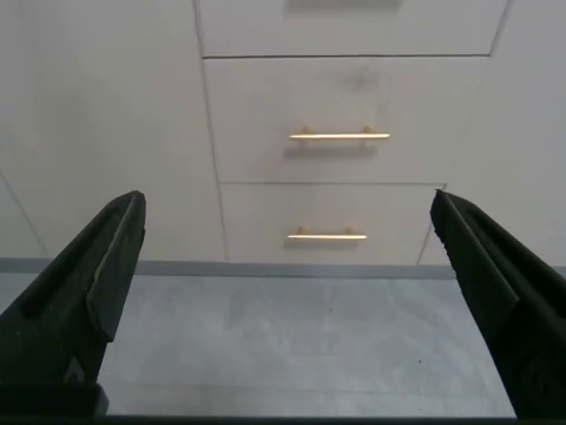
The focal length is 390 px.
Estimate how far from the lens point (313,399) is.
70.1 centimeters.
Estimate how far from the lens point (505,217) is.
81.0 centimeters.
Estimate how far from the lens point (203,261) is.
86.7 centimeters.
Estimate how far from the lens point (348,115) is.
63.2 centimeters.
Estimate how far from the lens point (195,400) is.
67.8 centimeters.
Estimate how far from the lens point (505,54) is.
57.4 centimeters.
